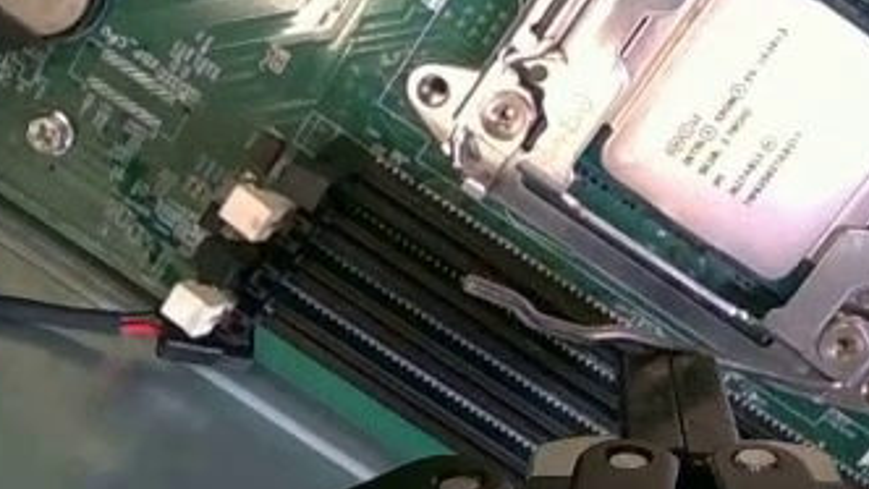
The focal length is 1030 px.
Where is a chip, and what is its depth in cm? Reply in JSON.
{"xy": [749, 150], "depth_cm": 16.6}
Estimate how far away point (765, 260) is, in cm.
17.0
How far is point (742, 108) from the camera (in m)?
0.164
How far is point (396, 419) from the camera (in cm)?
18.8
